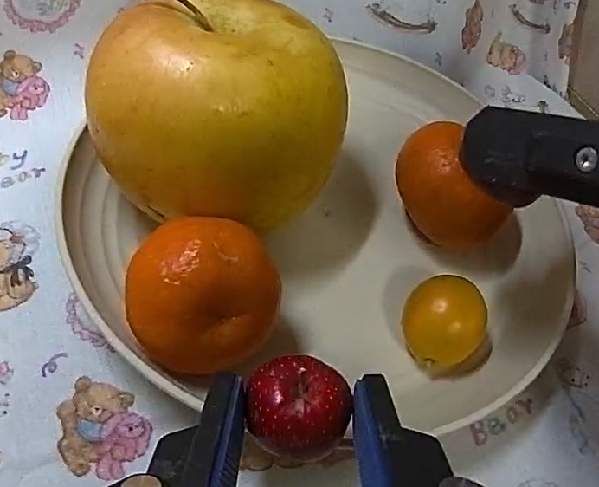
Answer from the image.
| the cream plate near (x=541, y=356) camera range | 15.4 cm. |
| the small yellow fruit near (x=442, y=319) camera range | 16.1 cm. |
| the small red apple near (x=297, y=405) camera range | 11.1 cm. |
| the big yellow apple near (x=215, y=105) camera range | 14.0 cm. |
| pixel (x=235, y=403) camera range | 10.2 cm. |
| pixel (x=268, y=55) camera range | 14.6 cm. |
